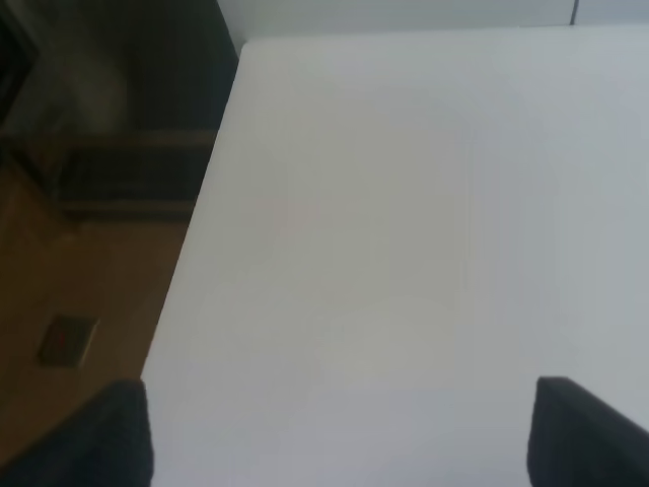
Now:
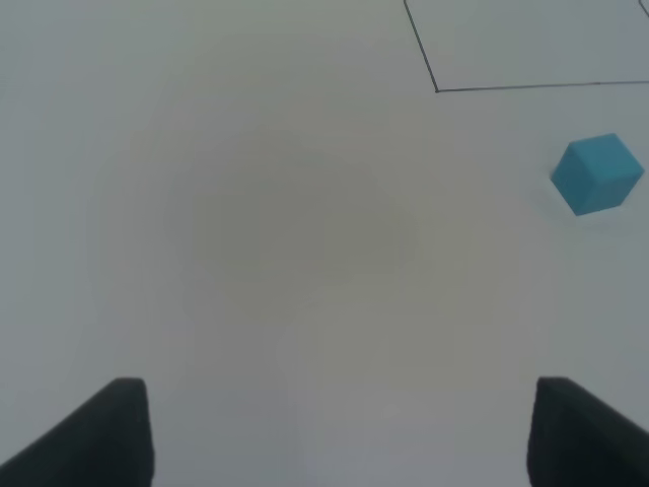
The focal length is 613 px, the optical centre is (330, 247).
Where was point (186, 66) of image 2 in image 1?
[440, 170]
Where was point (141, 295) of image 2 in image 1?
[411, 392]
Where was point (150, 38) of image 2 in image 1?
[410, 142]
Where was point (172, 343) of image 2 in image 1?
[438, 439]
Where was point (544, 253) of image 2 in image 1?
out of view
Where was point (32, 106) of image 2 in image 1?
[322, 213]
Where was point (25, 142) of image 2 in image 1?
[319, 247]
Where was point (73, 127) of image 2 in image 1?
[353, 233]
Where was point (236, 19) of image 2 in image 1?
[485, 118]
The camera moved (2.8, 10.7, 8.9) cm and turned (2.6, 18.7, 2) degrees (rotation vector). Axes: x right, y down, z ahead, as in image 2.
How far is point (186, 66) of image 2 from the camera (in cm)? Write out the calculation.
In image 1: (440, 170)
Lens distortion: small
Without the rotation = (440, 170) rotated by (-2.6, -18.7, -2) degrees = (236, 198)
Parallax in y = 198 - 66 = 132 px
Pixels from centre = 198 - 247 = -49 px
Depth = (focal length * move down - pixels from centre * move ahead) / parallax = (613 * 10.7 - (-49) * 8.9) / 132 = (6559.1 - (-436.1)) / 132 = 6995.2 / 132 = 53.0 cm
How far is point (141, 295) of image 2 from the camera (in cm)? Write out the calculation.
In image 1: (411, 392)
Lens distortion: small
Without the rotation = (411, 392) rotated by (-2.6, -18.7, -2) degrees = (214, 424)
Parallax in y = 424 - 295 = 129 px
Pixels from centre = 424 - 247 = 177 px
Depth = (focal length * move down - pixels from centre * move ahead) / parallax = (613 * 10.7 - 177 * 8.9) / 129 = (6559.1 - 1575.3) / 129 = 4983.8 / 129 = 38.6 cm
